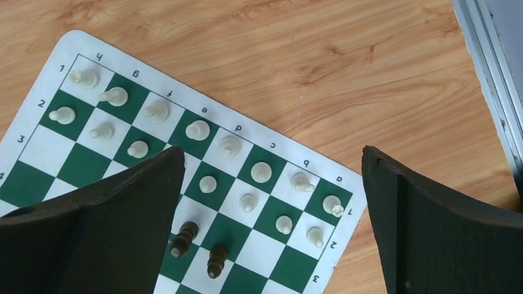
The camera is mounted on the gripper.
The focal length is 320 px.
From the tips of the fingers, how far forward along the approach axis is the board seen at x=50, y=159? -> around 77 millimeters
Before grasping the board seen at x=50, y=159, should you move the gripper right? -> no
